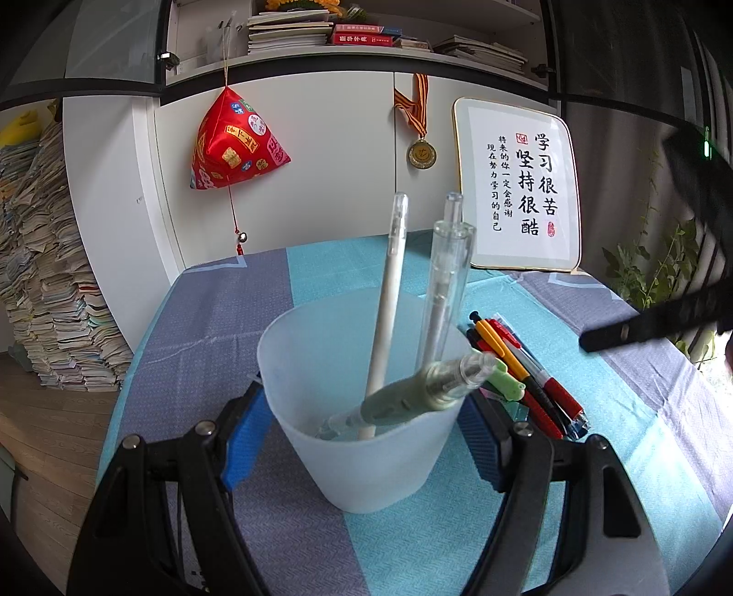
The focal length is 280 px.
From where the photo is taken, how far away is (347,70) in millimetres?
433

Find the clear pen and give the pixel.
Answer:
[443,280]

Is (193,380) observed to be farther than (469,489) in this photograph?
Yes

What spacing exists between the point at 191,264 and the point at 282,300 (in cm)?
44.0

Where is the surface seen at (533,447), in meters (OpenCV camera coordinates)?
(0.047, 0.042, 0.062)

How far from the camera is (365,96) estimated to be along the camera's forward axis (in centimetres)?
46.9

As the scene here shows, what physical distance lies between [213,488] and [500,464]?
7.5 centimetres

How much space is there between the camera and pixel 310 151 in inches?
19.94

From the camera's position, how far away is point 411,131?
1.743ft

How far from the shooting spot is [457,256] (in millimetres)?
81

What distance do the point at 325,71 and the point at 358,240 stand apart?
37.9 centimetres

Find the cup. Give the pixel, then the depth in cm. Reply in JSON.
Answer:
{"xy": [374, 477], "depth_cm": 8.2}

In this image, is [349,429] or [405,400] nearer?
[405,400]

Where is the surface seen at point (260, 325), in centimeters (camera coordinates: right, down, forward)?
(-10.1, 2.4, 24.9)

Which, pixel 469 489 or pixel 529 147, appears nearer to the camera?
pixel 469 489

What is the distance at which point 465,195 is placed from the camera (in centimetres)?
31.7

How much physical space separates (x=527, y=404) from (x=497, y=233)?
0.761 ft

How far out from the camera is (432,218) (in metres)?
0.66

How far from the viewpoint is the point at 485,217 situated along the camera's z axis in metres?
0.32
